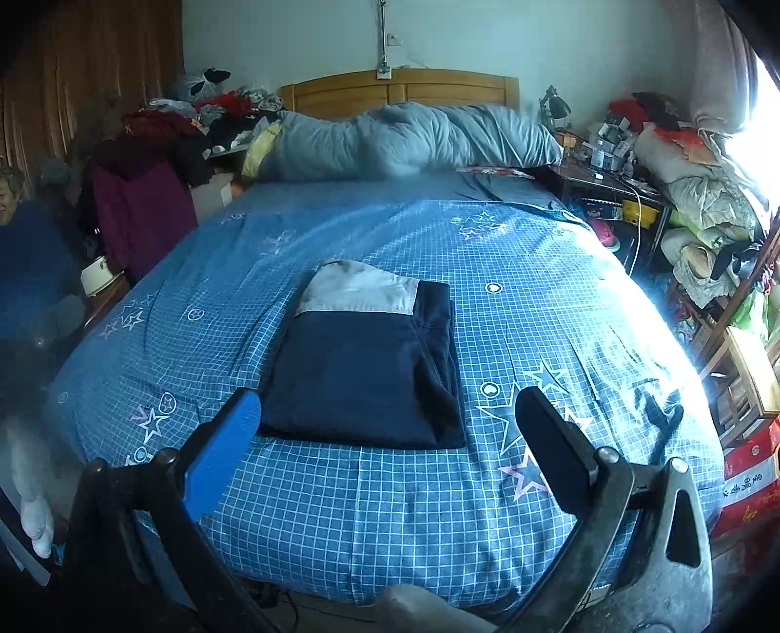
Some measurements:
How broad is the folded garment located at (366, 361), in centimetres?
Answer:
26.3
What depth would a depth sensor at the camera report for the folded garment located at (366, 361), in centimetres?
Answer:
38.5
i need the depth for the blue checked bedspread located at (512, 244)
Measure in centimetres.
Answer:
67.7
